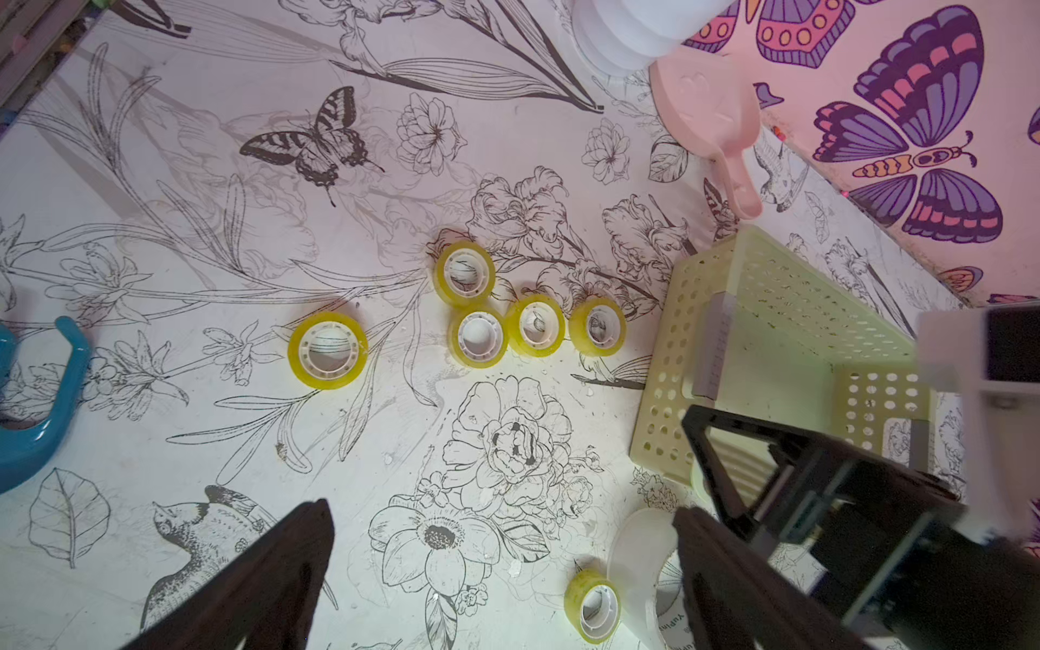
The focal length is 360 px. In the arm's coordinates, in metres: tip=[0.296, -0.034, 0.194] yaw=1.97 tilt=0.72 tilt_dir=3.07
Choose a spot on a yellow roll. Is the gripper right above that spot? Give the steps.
Yellow roll: pixel (593, 605)
Going straight down, the gripper lands at: (408, 433)
Gap right in the image ≈ 0.154 m
Gap up in the image ≈ -0.134 m
Image right, in the arm's axes = (cos(yaw), sin(yaw)) = (cos(1.97), sin(1.97)) = (-0.389, 0.921)
Image up, in the arm's axes = (-sin(yaw), cos(yaw)) = (-0.921, -0.389)
Move = gap right × image right + gap up × image up = 0.154 × (-0.389, 0.921) + (-0.134) × (-0.921, -0.389) = (0.064, 0.194) m
New position = tip + move = (0.296, -0.034) + (0.064, 0.194) = (0.360, 0.160) m
Length of the move = √(0.064² + 0.194²) = 0.204 m
Lined up (within 0.02 m)? 0.204 ≥ 0.02, so no
